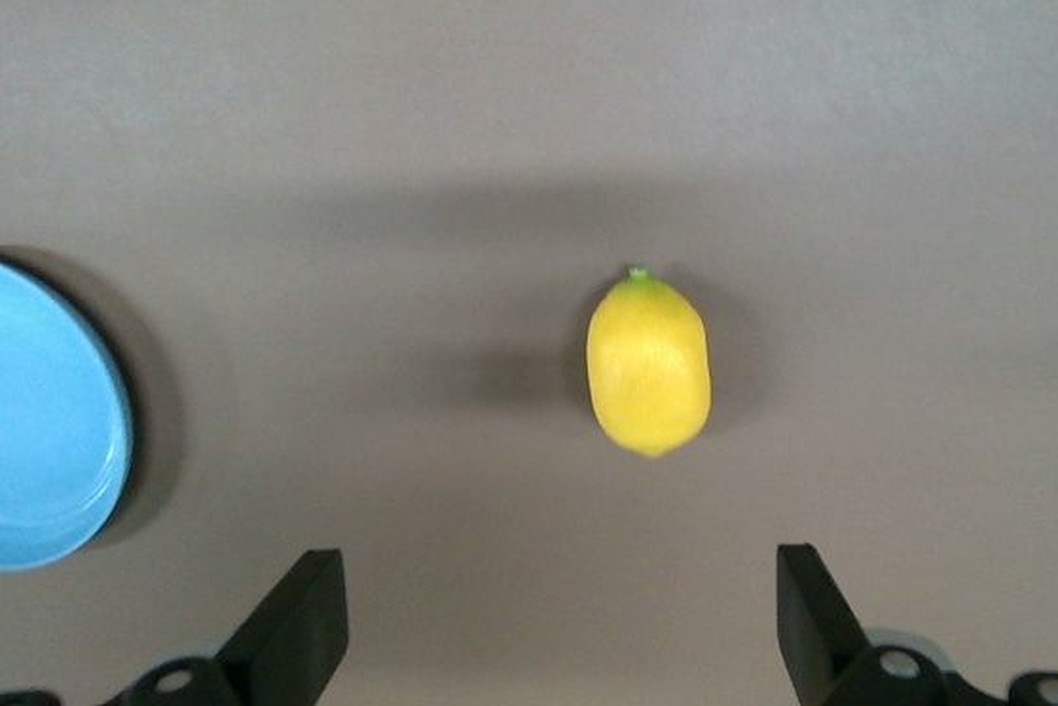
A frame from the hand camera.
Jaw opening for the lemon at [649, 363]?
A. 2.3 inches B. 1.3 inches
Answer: A
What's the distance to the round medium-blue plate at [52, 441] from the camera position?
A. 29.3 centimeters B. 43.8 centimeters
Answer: B
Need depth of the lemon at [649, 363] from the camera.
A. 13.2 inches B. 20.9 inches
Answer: A
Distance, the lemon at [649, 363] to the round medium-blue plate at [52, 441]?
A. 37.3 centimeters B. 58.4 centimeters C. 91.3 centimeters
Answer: A
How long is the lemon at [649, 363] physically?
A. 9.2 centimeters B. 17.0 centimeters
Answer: A
